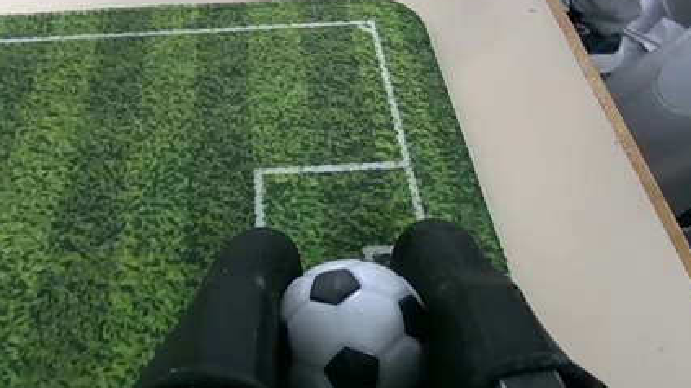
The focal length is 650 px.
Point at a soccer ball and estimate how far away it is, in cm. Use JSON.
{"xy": [351, 339], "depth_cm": 7.6}
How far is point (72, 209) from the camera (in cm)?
12.0
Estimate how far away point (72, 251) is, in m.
0.113
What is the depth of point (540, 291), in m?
0.109
